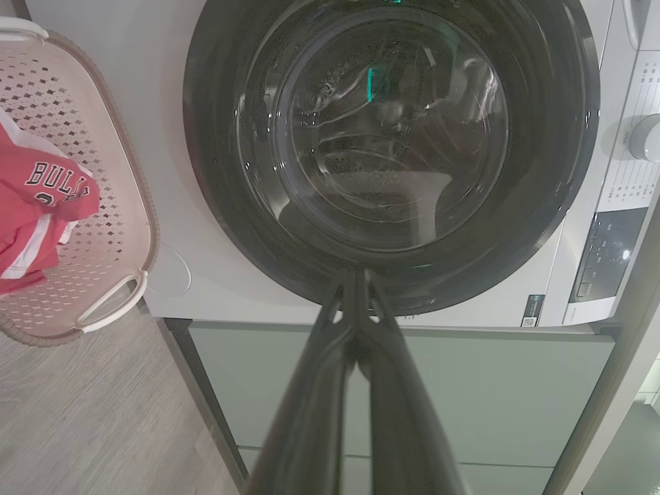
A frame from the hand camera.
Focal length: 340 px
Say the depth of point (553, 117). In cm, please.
35.8 centimetres
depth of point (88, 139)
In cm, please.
46.2 centimetres
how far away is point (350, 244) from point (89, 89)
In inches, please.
14.9 inches
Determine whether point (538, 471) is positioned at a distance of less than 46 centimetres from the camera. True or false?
false
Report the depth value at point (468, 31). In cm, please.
37.5 centimetres
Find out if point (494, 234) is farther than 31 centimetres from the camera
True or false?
true
